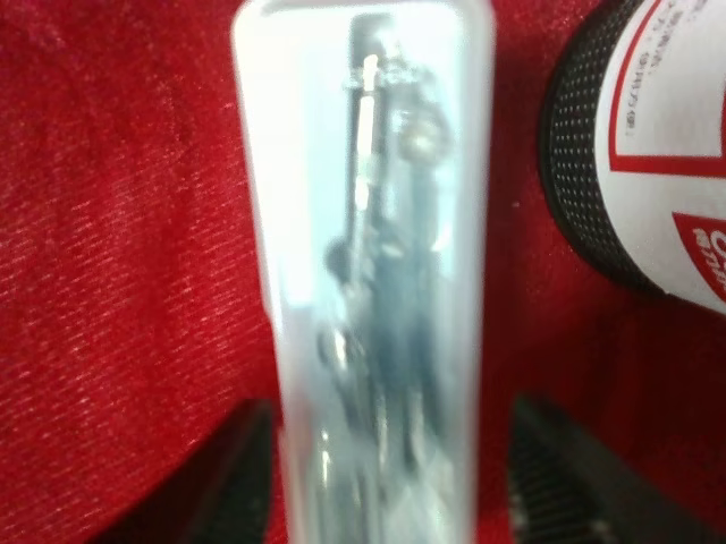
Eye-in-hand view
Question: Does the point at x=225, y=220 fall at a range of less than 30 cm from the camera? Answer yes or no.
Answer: Yes.

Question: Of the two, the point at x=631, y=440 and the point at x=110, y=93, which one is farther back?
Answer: The point at x=631, y=440.

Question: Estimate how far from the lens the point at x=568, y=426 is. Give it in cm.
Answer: 10.6 cm.

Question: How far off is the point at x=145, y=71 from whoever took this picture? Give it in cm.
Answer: 15.1 cm.

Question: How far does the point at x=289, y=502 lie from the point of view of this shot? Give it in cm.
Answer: 16.8 cm.

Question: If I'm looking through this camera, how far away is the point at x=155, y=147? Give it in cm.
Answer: 15.5 cm.

